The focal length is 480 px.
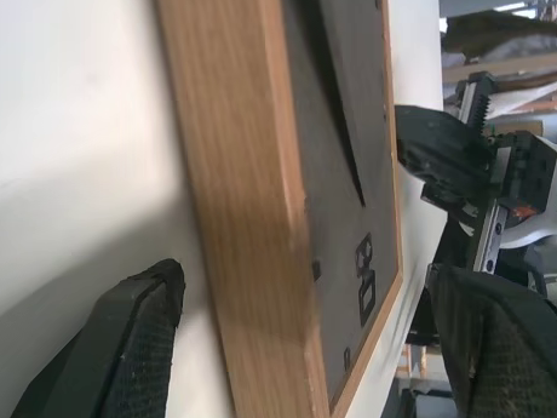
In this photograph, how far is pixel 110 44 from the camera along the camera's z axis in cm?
8.5

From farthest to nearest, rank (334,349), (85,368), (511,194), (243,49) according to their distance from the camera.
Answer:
1. (511,194)
2. (334,349)
3. (243,49)
4. (85,368)

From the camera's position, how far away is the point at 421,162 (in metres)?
0.23

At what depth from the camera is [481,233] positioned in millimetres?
223

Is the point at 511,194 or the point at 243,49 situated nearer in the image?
the point at 243,49

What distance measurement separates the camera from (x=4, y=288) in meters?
0.07

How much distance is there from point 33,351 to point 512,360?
2.90 inches

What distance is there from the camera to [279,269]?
0.323ft

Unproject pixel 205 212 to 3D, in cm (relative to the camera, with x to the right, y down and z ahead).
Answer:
(-1.5, 0.1, 10.1)

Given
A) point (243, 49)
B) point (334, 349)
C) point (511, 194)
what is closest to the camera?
point (243, 49)

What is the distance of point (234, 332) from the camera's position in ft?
0.36

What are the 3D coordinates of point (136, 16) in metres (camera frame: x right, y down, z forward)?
(-0.026, -0.036, 0.090)

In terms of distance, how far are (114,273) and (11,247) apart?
2.1 cm

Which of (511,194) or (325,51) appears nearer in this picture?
(325,51)

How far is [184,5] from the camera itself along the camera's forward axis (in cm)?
8.5

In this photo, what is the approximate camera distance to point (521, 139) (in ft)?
0.75

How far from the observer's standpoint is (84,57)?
0.263 feet

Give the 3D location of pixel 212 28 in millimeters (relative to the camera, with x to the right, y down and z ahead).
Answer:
(-12, -32, 86)

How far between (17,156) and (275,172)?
4.4 centimetres

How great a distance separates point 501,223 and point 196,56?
0.18m
